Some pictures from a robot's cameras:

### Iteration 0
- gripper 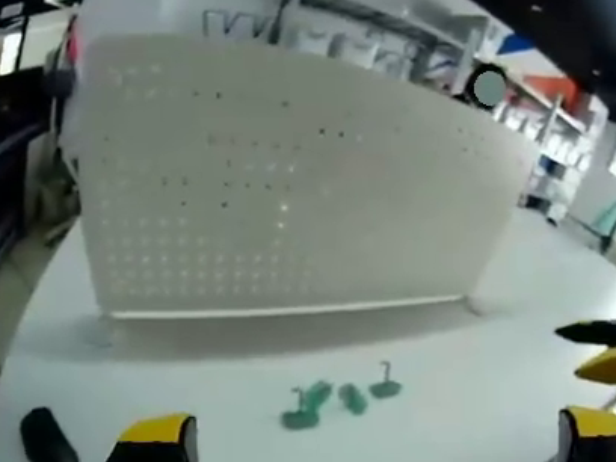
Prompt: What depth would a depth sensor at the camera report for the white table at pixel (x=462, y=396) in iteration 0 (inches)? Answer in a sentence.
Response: The depth is 15.1 in.


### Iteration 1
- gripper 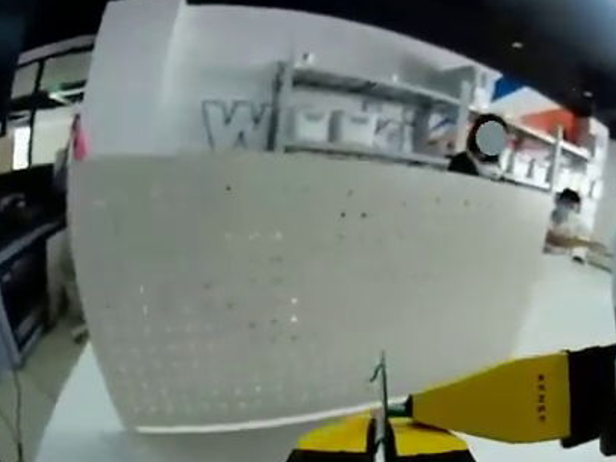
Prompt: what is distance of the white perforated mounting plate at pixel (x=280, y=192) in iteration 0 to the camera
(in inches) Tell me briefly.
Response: 15.7 in.


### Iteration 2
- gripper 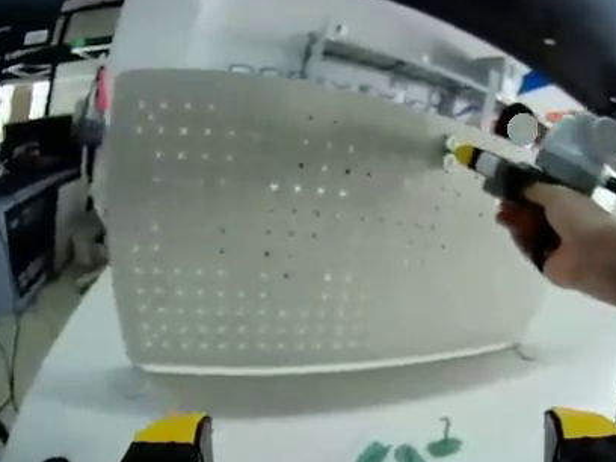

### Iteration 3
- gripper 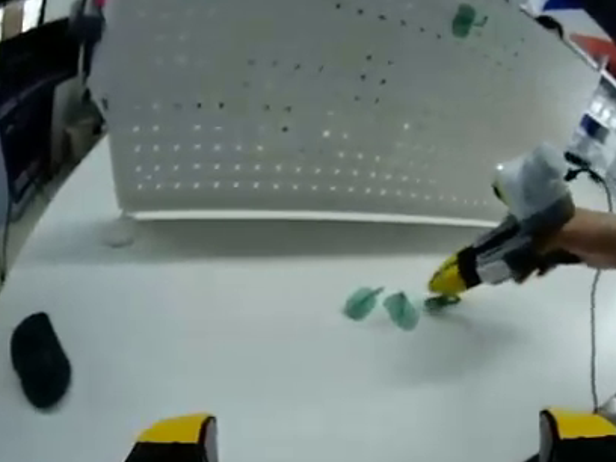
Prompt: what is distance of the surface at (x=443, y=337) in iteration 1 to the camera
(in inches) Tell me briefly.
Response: Roughly 17.7 in from the viewpoint.

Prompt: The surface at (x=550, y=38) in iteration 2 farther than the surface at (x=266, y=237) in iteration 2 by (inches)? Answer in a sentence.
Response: The surface at (x=550, y=38) in iteration 2 is 69.3 in farther back.

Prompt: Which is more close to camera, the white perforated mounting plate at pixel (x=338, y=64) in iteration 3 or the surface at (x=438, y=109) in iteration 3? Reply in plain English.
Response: The white perforated mounting plate at pixel (x=338, y=64) in iteration 3, by the look of it.

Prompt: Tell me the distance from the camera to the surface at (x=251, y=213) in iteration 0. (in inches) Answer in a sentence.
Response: I'd say 15.9 in.

